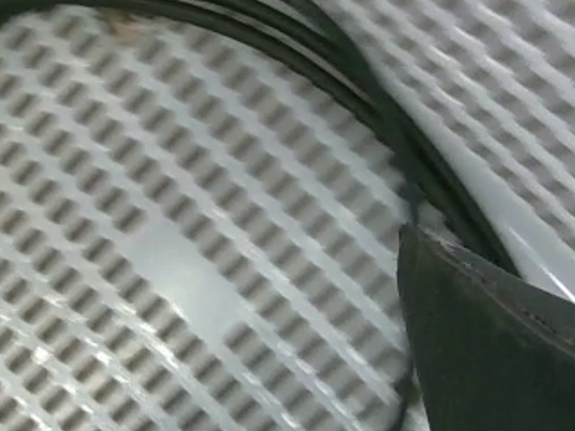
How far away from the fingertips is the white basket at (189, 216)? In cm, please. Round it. 10 centimetres
